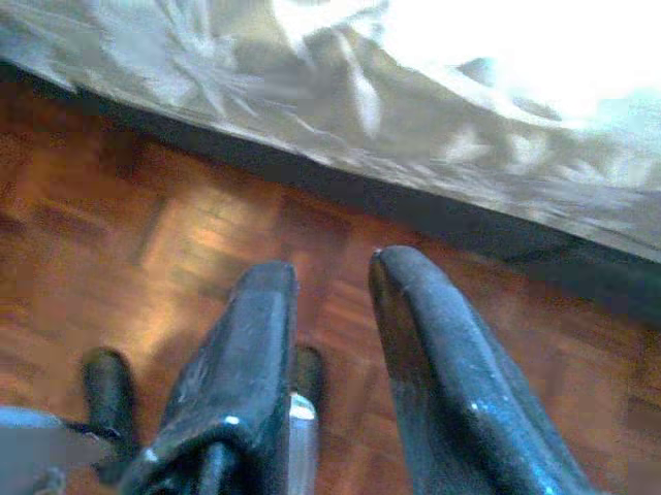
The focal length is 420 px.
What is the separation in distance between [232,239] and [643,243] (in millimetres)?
552

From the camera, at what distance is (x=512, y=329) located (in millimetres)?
699

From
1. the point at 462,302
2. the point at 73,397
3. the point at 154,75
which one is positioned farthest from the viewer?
the point at 73,397

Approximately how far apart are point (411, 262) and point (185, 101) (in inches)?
17.65

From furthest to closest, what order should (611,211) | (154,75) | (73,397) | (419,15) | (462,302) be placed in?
(73,397) → (154,75) → (611,211) → (419,15) → (462,302)

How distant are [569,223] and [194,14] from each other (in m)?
0.396

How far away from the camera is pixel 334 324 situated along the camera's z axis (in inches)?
26.87

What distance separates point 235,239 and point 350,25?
0.457 m

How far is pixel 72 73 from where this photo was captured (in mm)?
490

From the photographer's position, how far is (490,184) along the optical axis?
1.315 feet

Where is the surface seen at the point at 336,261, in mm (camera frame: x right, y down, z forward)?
(11, 27, 693)

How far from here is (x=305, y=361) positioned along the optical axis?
2.159ft

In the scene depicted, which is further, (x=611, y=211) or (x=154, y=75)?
(x=154, y=75)

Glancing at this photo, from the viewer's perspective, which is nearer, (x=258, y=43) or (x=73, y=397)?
(x=258, y=43)

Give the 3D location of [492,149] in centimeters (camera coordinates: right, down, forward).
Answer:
(13.8, -8.1, 35.1)

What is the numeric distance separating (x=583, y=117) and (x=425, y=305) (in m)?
0.308

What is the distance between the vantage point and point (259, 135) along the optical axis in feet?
1.571

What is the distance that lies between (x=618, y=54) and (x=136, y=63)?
41.9 cm

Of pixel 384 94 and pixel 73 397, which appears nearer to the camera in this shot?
pixel 384 94

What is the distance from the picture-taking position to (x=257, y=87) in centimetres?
38.3

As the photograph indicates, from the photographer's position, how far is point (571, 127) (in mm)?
310

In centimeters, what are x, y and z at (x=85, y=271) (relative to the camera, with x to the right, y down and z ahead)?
(-40.5, 4.4, 69.0)

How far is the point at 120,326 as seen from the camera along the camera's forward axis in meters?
0.676
